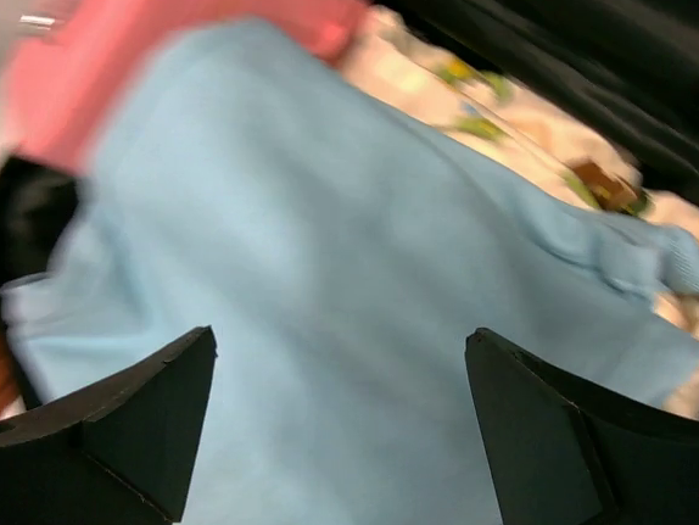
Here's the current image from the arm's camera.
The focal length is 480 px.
camera depth of the patterned fabric near 535,130	25.2 centimetres.
lens-to-blue cloth near 316,216 distance	20.9 centimetres.
